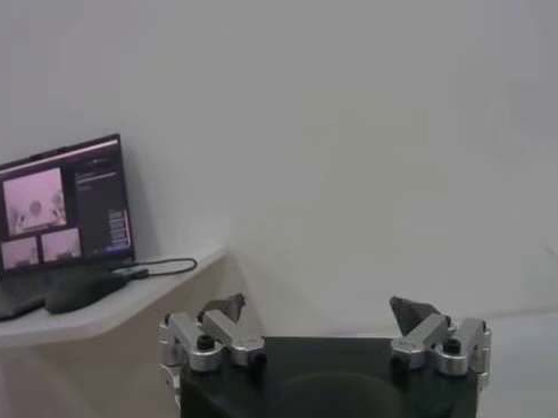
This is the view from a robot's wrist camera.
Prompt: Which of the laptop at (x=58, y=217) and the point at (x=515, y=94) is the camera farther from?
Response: The laptop at (x=58, y=217)

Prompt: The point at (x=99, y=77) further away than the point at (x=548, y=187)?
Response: Yes

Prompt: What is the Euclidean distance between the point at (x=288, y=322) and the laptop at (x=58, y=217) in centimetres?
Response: 53 cm

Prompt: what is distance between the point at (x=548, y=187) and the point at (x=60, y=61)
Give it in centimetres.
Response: 96 cm

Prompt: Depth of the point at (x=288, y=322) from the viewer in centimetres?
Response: 72 cm

